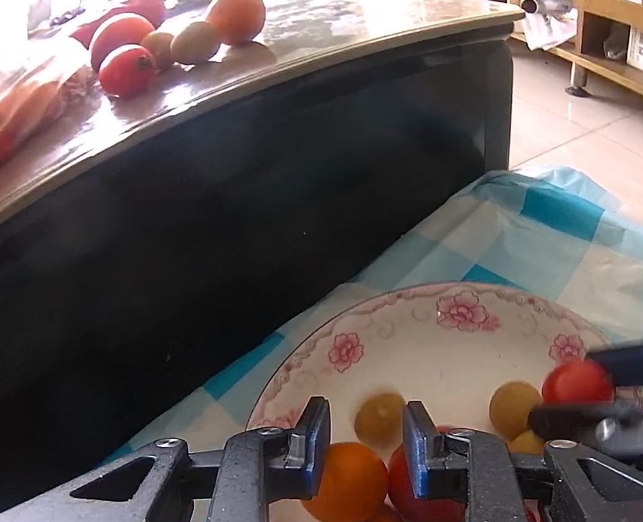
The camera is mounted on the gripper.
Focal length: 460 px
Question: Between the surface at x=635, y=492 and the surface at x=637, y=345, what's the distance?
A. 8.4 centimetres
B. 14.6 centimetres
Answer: A.

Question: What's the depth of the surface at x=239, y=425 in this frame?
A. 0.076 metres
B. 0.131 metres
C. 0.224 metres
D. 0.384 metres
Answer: C.

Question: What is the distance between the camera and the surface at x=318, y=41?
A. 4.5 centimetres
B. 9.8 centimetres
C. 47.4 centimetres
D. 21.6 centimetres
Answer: D.

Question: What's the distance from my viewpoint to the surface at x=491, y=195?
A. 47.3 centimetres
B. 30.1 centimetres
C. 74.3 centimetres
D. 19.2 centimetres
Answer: B.

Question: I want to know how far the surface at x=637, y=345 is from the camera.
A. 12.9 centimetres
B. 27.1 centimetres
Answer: A.

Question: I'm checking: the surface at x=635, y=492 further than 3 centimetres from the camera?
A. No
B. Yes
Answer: B.

